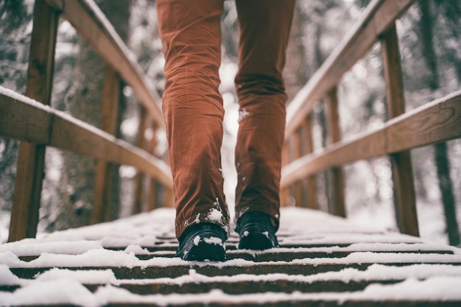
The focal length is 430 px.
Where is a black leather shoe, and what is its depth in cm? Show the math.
Position in the image: (202, 243)
Edges: (178, 246), (225, 239)
Apparent span = √((225 - 178)² + (246 - 239)²) = 48 px
Physical span ≈ 11.6 cm
Distance = focal length · physical span / apparent span = 430 · 11.6 / 48 = 103.9 cm
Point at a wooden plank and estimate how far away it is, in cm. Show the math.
Position in the image: (399, 157)
Edges: (389, 30), (408, 233)
Apparent span = √((408 - 389)² + (233 - 30)²) = 204 px
Physical span ≈ 74.9 cm
Distance = focal length · physical span / apparent span = 430 · 74.9 / 204 = 157.9 cm
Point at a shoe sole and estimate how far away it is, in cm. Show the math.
Position in the image: (206, 252)
Edges: (184, 255), (224, 252)
Apparent span = √((224 - 184)² + (255 - 252)²) = 40 px
Physical span ≈ 9.8 cm
Distance = focal length · physical span / apparent span = 430 · 9.8 / 40 = 105.3 cm
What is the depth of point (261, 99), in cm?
134.6
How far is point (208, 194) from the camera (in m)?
1.078
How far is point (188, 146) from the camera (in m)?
1.101
